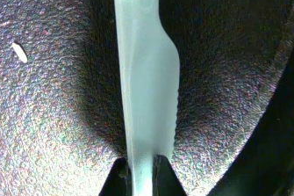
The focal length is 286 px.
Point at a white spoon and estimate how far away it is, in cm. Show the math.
Location: (145, 69)
Opposite edges: (120, 78), (179, 74)
Size in pixels = √((179 − 120)² + (78 − 74)²) = 59 px
True size ≈ 1.9 cm
Distance from the camera = focal length × true size ÷ size in pixels = 286 × 1.9 ÷ 59 = 9.2 cm
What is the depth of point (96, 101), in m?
0.096
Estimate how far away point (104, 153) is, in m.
0.102
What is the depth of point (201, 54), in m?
0.092
